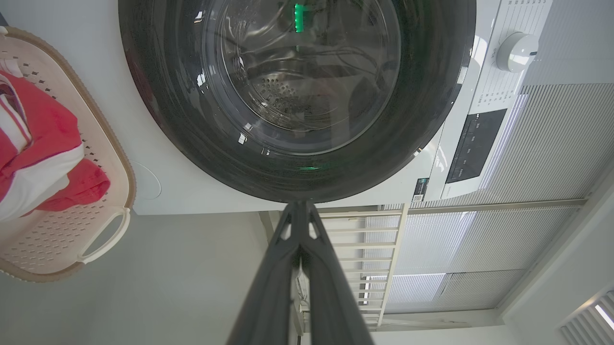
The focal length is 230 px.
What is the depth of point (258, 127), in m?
0.425
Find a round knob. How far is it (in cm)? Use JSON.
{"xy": [516, 51], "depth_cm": 30.2}
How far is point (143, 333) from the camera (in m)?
0.601
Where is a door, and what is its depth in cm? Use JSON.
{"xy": [167, 110], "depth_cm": 36.7}
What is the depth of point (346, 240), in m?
1.840
